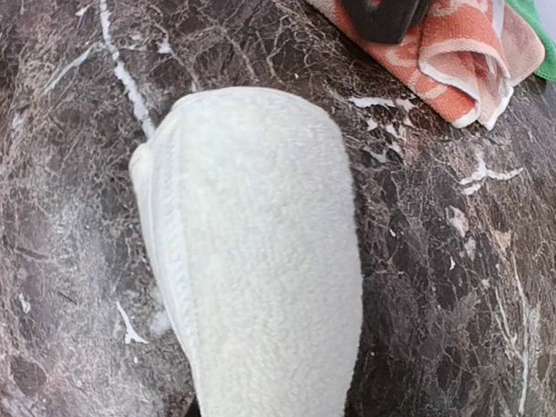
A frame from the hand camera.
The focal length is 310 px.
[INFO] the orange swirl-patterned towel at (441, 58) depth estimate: 13 centimeters
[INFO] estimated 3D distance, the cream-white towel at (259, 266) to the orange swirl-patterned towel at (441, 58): 13 centimeters
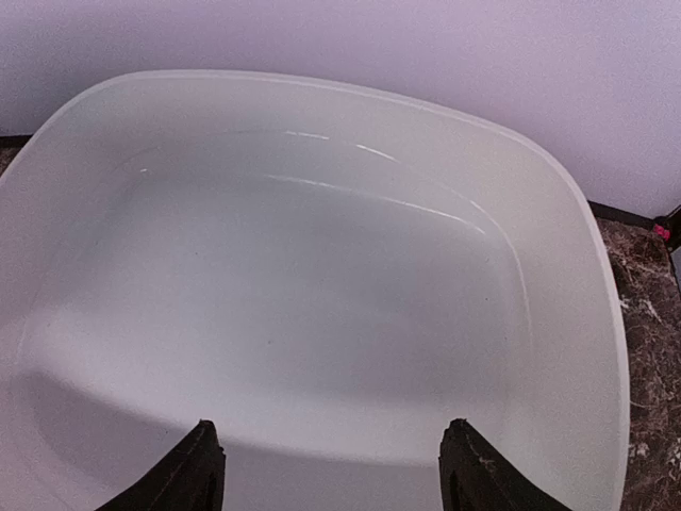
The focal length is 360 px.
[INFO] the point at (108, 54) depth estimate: 23 centimeters
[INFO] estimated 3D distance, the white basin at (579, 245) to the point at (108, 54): 36 centimeters
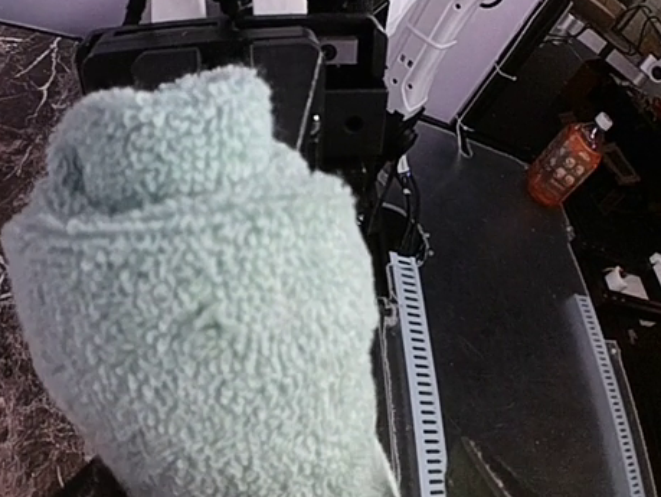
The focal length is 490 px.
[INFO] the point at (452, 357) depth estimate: 56 centimeters
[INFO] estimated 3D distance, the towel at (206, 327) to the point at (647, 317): 100 centimeters
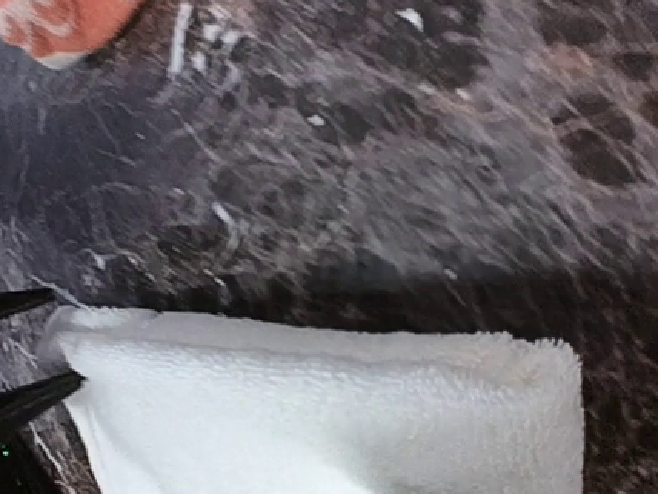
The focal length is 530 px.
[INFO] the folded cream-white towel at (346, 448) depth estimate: 13 centimeters
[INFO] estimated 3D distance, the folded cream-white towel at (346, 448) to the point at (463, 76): 9 centimeters
